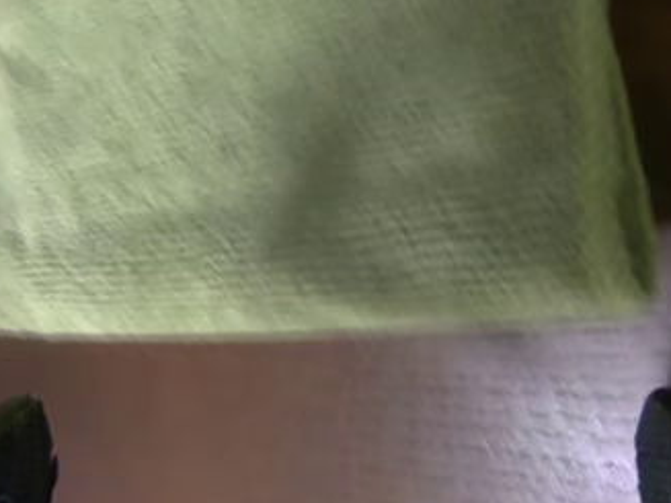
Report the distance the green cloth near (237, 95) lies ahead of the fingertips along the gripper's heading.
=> 0.060 m
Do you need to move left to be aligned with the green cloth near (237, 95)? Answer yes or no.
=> yes
